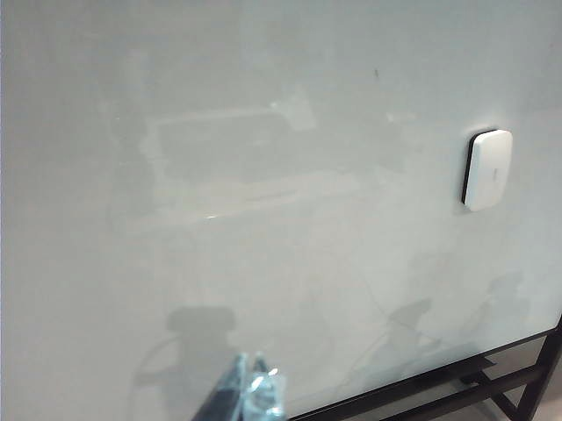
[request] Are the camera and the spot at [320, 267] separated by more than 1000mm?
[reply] No
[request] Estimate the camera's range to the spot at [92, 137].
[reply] Around 343mm
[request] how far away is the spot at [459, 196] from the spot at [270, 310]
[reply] Around 276mm
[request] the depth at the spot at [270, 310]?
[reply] Around 487mm
